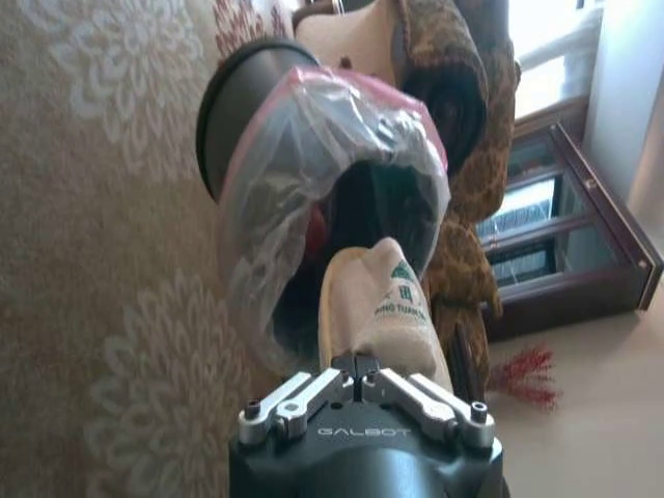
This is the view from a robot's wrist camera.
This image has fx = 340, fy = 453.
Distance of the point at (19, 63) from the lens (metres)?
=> Estimated at 0.415 metres.
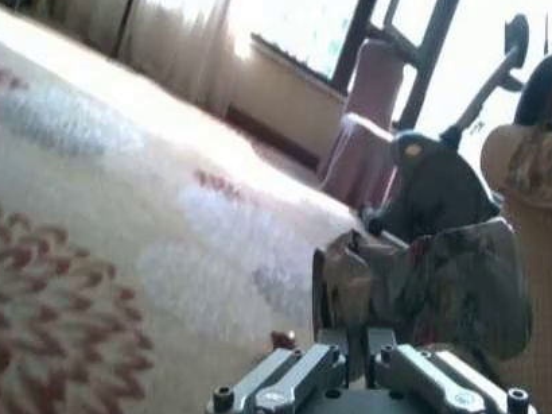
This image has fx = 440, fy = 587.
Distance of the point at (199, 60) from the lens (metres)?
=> Estimated at 3.126 metres.
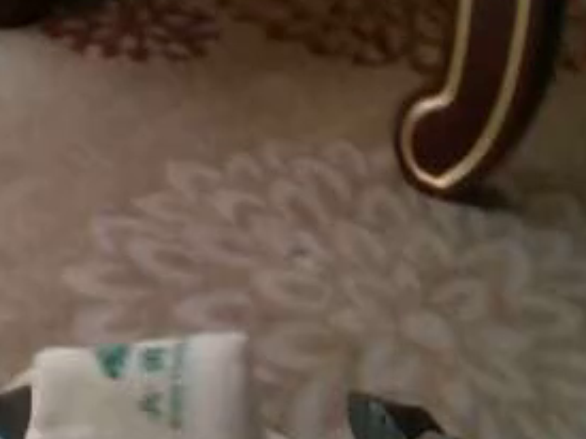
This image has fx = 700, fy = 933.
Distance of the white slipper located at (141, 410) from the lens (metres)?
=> Estimated at 0.276 metres.
